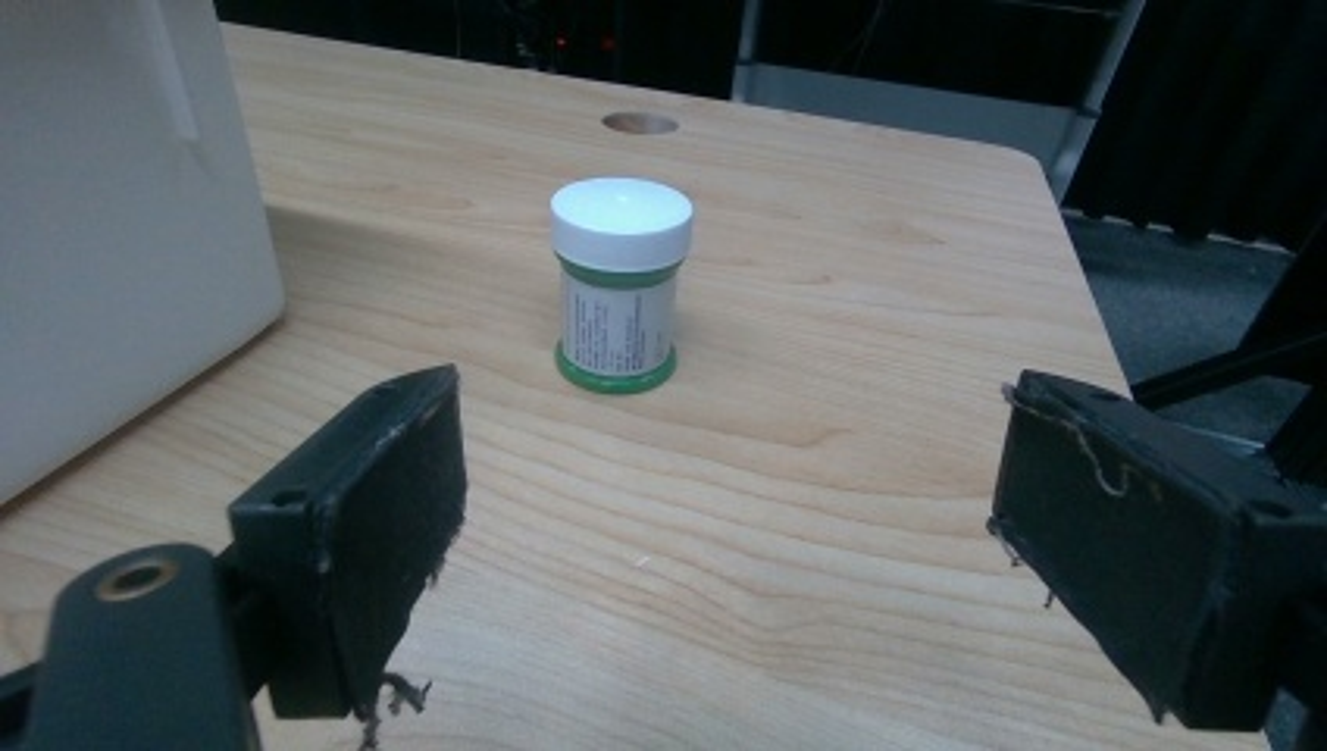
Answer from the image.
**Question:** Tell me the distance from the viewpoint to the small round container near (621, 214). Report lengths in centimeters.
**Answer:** 19.2 cm

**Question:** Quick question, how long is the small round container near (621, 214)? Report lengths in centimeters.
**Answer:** 6.5 cm

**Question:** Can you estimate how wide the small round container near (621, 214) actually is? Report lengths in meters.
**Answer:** 0.032 m

